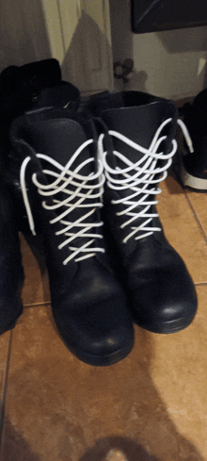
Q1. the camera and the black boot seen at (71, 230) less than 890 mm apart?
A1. yes

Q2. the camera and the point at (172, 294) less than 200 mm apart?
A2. no

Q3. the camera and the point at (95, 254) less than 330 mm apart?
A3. no

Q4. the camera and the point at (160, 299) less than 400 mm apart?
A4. no

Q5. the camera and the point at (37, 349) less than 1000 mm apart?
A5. yes

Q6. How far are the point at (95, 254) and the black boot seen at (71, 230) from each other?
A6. 46 mm

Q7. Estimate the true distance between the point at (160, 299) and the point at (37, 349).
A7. 171 mm

